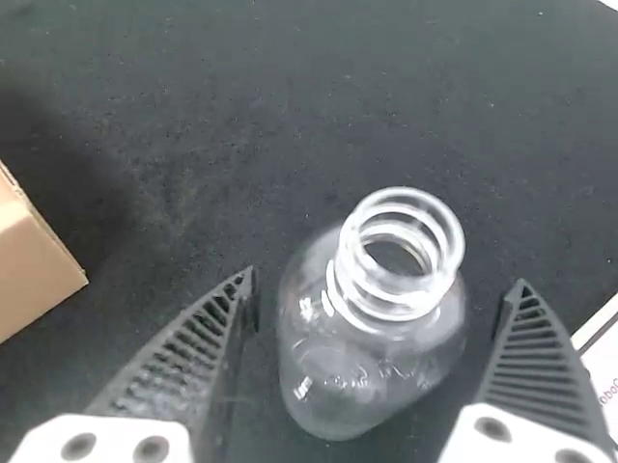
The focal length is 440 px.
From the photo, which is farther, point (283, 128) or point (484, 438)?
point (283, 128)

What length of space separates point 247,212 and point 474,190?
107mm

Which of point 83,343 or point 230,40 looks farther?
point 230,40

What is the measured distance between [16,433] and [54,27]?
0.219m

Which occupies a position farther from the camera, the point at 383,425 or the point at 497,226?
the point at 497,226

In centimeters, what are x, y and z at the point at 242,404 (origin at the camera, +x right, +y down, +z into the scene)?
(-2.2, 6.5, 16.1)

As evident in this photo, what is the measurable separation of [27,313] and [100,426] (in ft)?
0.354

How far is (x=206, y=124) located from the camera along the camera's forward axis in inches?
8.78

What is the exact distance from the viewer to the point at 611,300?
0.585ft

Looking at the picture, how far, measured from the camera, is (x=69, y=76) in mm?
237

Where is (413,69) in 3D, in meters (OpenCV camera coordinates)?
(0.062, -0.088, 0.246)

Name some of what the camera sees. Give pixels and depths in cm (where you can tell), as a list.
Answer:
- box (30, 255): 14.3 cm
- uncapped clear bottle (371, 329)

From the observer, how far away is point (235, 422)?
0.519 feet

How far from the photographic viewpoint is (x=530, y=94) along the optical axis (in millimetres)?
238

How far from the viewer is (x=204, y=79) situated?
0.781 ft

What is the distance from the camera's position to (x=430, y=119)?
0.749 ft

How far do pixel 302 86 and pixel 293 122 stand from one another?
26 millimetres

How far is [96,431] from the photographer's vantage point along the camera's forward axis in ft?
0.247
